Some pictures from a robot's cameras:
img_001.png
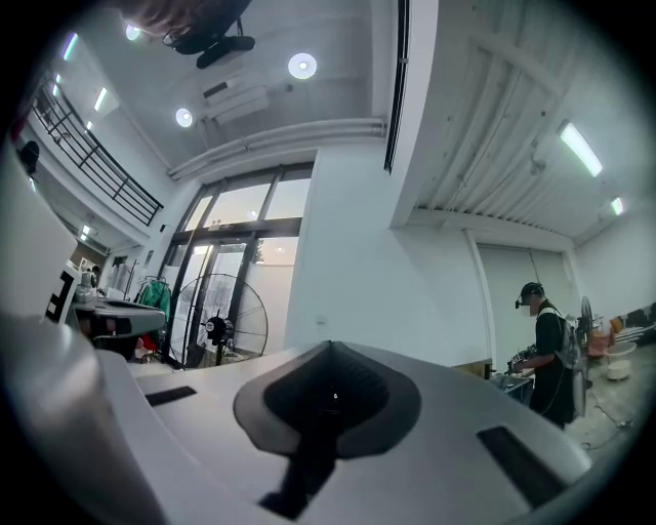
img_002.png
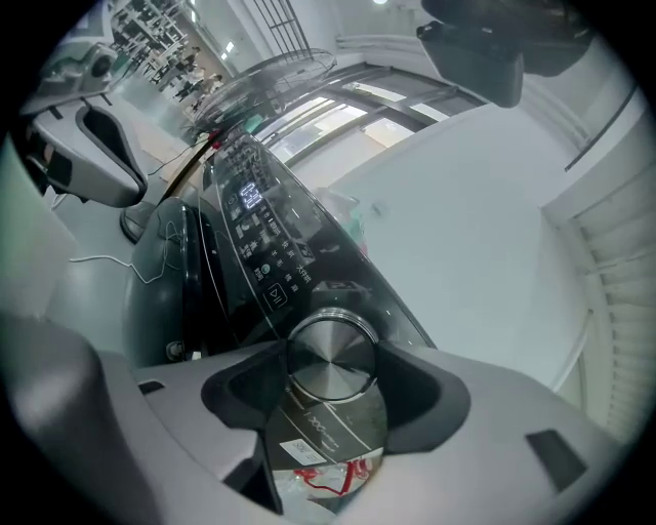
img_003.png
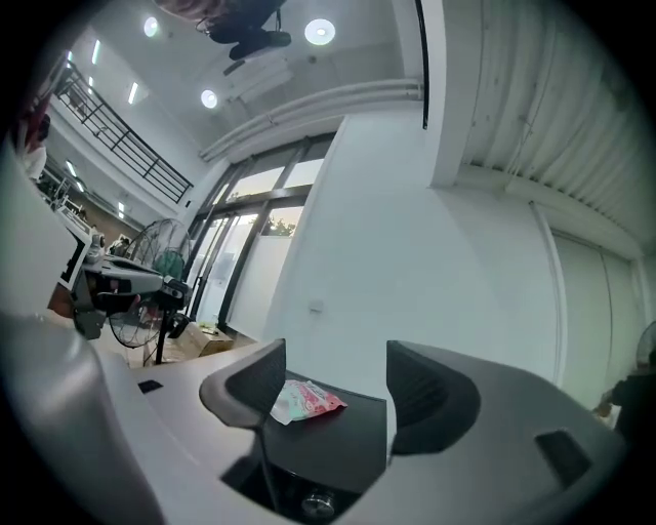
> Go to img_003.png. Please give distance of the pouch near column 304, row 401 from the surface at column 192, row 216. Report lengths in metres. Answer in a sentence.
The distance is about 5.01 metres.
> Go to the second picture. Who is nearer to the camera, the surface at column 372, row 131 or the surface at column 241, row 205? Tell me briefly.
Closer: the surface at column 241, row 205
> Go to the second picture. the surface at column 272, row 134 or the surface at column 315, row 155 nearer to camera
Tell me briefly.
The surface at column 315, row 155, I think.
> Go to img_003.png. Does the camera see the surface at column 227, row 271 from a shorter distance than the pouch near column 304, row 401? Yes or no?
no
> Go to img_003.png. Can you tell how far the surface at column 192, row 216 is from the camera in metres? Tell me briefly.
Roughly 3.28 metres.
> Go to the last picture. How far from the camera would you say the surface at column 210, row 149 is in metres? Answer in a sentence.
The depth is 3.52 metres.
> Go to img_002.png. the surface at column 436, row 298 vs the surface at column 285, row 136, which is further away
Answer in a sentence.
I'd go with the surface at column 285, row 136.
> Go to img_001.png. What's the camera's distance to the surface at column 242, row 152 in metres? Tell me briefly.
About 3.37 metres.
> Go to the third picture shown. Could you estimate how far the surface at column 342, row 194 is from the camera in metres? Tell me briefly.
1.53 metres or so.
